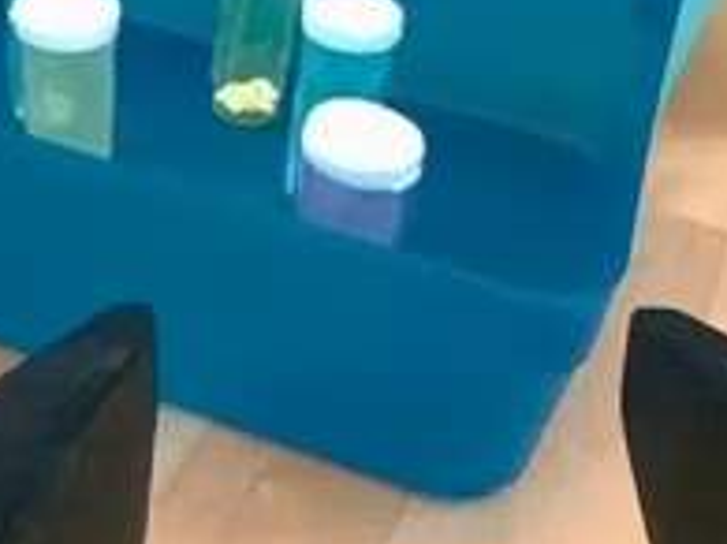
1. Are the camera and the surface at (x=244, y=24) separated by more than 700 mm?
no
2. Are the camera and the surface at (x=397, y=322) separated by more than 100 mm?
yes
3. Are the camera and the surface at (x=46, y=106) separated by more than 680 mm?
no
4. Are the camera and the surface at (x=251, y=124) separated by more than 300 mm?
yes
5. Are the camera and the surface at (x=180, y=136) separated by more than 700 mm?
no
